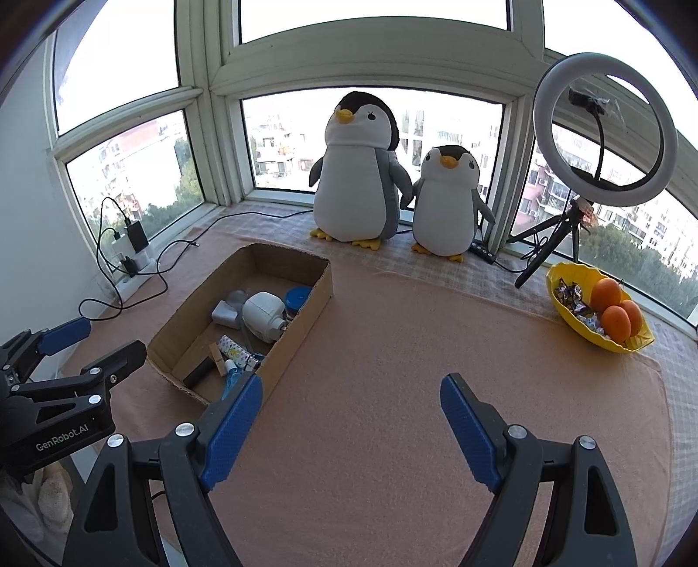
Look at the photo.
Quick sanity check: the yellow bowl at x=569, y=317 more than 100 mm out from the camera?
Yes

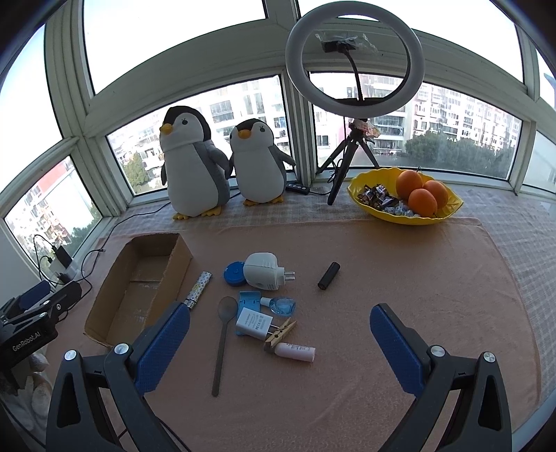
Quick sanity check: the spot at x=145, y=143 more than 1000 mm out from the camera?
No

